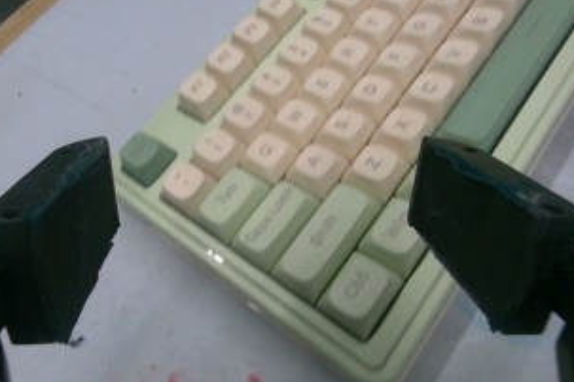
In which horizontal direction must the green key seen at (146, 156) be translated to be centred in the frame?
Right
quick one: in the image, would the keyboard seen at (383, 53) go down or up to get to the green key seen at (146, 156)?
Down
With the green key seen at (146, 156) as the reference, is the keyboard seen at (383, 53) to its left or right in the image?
Right
